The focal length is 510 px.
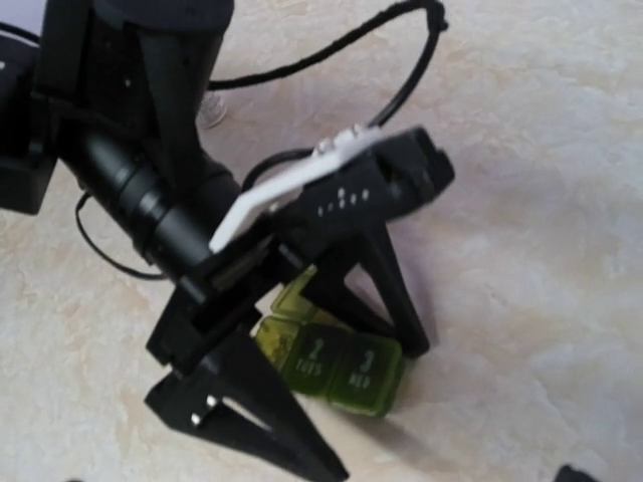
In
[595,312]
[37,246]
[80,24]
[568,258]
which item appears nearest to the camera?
[80,24]

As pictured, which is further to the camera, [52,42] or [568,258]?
[568,258]

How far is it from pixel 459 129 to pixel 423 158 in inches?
7.90

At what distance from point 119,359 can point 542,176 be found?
0.31 m

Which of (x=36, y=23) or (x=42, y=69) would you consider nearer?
(x=42, y=69)

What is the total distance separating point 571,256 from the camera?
0.886 ft

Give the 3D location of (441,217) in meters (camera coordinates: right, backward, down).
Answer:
(0.078, -0.315, -0.015)

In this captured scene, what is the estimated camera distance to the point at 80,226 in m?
0.45

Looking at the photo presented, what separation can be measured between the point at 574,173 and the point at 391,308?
14.7 cm

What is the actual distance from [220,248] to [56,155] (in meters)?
0.10

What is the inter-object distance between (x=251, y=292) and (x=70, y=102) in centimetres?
11.2

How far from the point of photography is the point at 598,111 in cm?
31.2

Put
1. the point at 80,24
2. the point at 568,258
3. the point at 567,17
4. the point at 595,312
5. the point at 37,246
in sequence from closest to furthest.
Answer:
the point at 80,24 < the point at 595,312 < the point at 568,258 < the point at 567,17 < the point at 37,246

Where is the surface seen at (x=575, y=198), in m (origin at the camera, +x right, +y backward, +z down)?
(0.155, -0.287, -0.026)

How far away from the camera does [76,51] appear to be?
0.18 meters

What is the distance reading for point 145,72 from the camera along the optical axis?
17.9cm

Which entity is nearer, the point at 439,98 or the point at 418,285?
the point at 418,285

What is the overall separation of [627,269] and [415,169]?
17.1 centimetres

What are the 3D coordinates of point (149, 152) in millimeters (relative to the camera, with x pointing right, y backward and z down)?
(-74, -220, -40)

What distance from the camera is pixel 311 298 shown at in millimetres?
291

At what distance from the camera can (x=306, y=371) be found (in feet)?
0.87

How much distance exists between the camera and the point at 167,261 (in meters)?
0.23

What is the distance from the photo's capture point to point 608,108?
310mm
